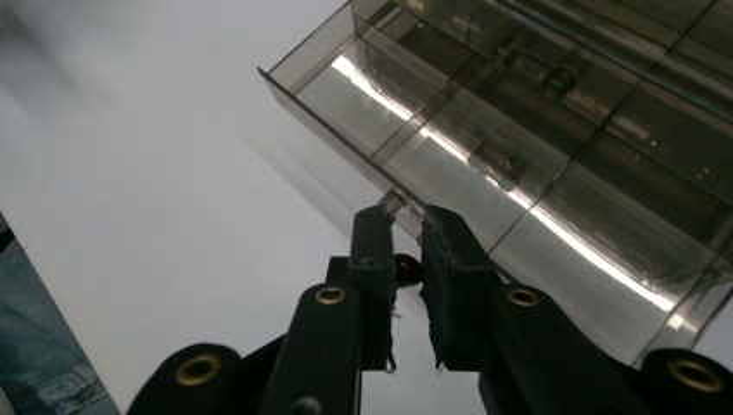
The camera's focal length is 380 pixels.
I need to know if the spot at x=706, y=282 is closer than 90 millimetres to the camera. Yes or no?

no

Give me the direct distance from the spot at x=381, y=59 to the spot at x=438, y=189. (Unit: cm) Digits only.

9.2

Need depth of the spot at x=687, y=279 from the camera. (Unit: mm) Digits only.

192

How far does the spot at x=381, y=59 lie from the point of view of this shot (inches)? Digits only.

9.5

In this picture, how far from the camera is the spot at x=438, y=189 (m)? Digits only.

0.227

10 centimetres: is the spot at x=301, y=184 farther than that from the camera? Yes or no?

yes

